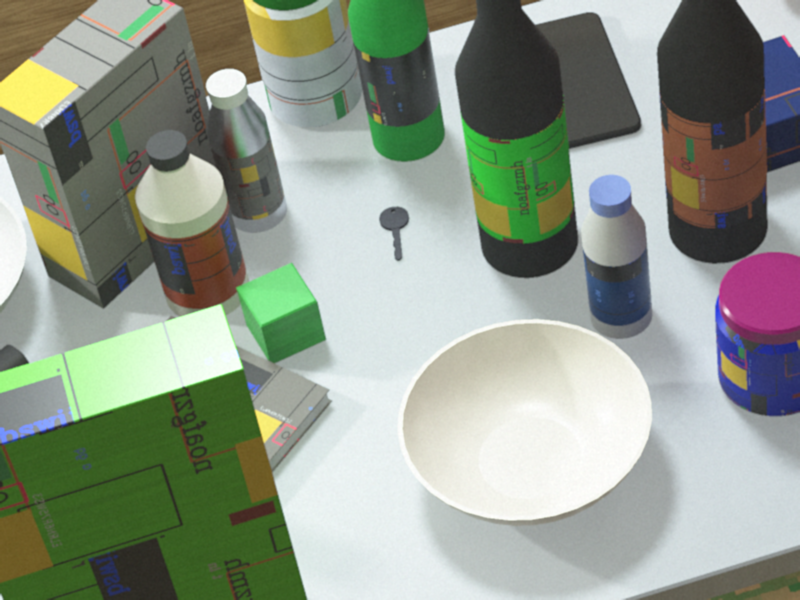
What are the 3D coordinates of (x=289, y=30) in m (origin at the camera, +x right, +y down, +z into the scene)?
(-0.087, -0.212, 1.896)

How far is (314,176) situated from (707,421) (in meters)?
0.406

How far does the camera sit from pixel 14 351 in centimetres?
183.4

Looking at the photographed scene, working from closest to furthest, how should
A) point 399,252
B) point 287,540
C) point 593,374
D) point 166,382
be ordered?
1. point 166,382
2. point 287,540
3. point 593,374
4. point 399,252

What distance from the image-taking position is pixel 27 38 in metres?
2.174

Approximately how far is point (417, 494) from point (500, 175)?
0.792ft

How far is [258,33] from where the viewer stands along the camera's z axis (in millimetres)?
1917

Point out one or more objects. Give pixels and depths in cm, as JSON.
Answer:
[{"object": "phone", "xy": [591, 81], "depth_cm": 196.6}]

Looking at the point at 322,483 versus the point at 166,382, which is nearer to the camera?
the point at 166,382

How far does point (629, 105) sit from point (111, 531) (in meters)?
0.659

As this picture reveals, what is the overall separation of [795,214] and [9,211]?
614 millimetres

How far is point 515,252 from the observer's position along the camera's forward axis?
1825 mm

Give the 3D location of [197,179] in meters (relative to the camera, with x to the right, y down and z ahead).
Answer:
(-0.149, -0.089, 1.774)

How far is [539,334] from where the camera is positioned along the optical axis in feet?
5.745

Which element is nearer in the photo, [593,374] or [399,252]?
[593,374]

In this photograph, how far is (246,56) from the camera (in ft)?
7.411

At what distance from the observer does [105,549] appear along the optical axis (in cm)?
149.0

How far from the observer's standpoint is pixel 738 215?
1.793 metres
